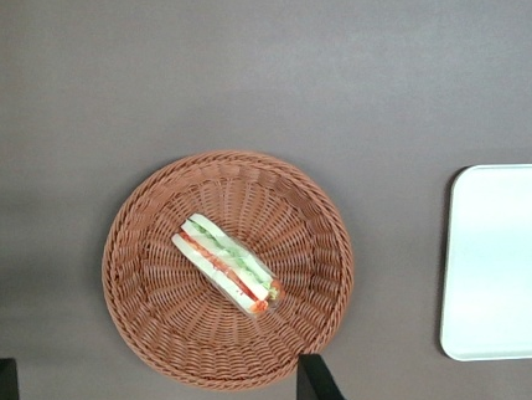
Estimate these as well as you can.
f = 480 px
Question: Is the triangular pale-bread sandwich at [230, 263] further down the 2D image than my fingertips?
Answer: No.

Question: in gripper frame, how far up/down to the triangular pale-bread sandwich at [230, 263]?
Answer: Shift 7.1 centimetres down.

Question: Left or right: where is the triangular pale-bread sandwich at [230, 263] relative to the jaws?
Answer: From what I can see, right.

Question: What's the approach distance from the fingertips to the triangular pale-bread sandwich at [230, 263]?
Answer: 34.3 centimetres or so.

